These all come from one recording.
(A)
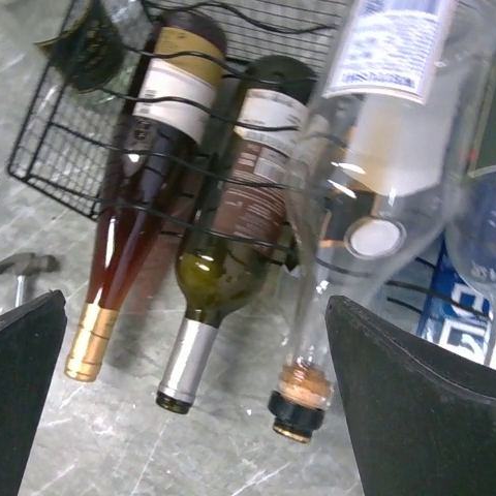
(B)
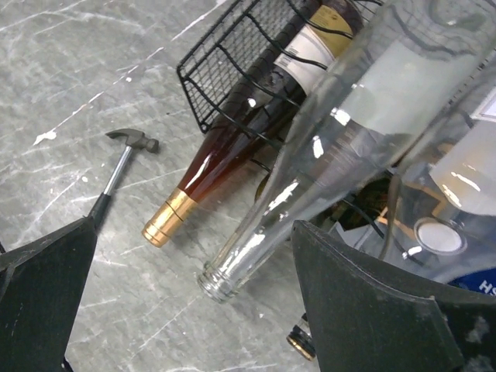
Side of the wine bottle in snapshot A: left.
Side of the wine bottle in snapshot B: right.
